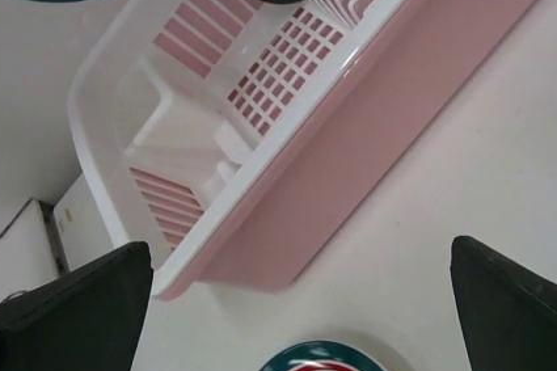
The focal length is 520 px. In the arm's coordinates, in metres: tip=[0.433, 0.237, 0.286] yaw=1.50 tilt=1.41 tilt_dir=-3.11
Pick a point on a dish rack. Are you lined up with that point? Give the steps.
Dish rack: pixel (239, 121)
Spot straight below the gripper: (517, 369)
Gap right in the image ≈ -0.238 m
Gap up in the image ≈ 0.277 m
Image right, in the arm's axes = (cos(yaw), sin(yaw)) = (cos(1.50), sin(1.50)) = (0.071, 0.997)
Image up, in the arm's axes = (-sin(yaw), cos(yaw)) = (-0.997, 0.071)
Move = gap right × image right + gap up × image up = -0.238 × (0.071, 0.997) + 0.277 × (-0.997, 0.071) = (-0.293, -0.218) m
New position = tip + move = (0.433, 0.237) + (-0.293, -0.218) = (0.140, 0.019) m
Distance to move = √((-0.293)² + (-0.218)²) = 0.365 m
Lined up (within 0.02 m)? 0.365 ≥ 0.02, so no
